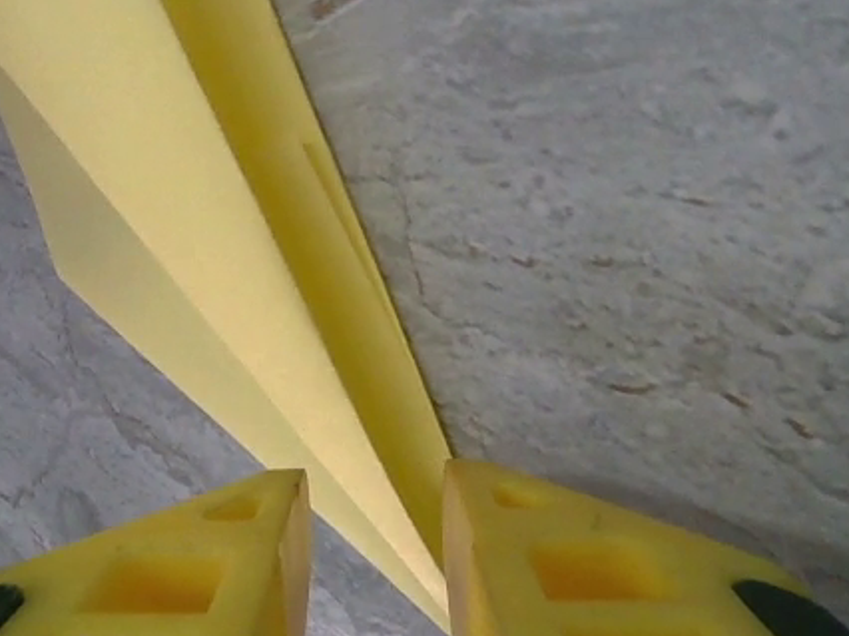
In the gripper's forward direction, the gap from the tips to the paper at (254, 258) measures 3.6 centimeters.
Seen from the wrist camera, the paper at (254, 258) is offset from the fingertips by 1.9 centimeters to the left.
